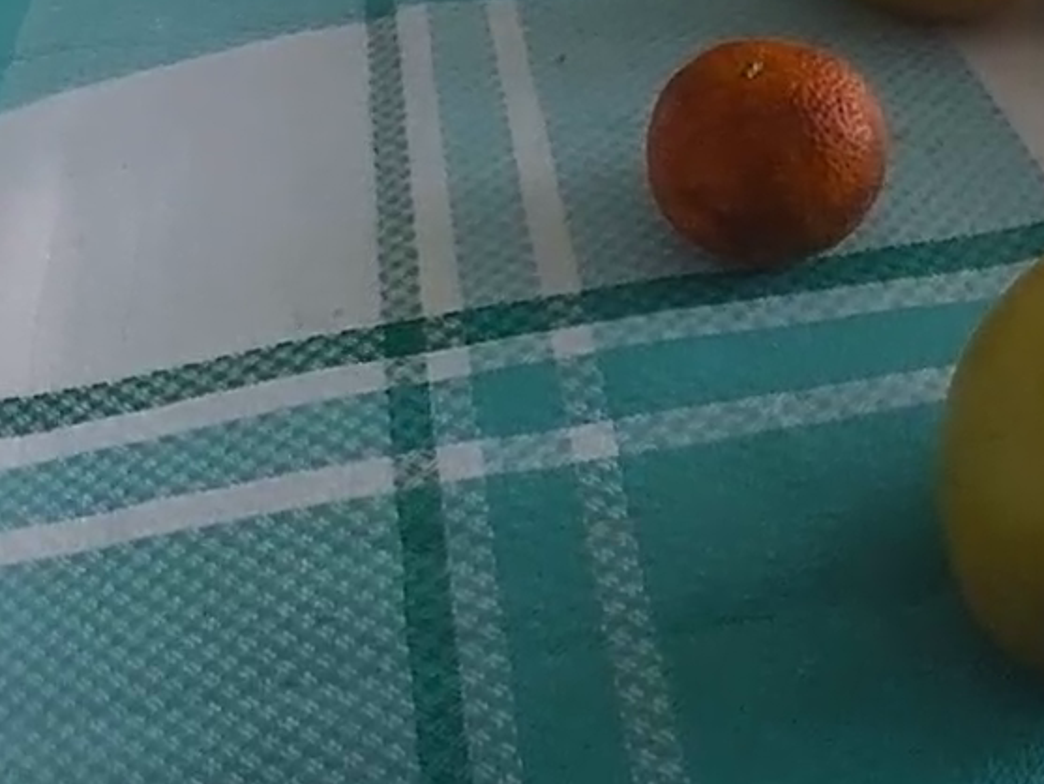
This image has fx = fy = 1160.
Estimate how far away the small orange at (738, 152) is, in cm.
15.0
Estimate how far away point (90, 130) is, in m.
0.181
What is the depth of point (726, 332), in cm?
15.0
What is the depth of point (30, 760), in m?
0.117
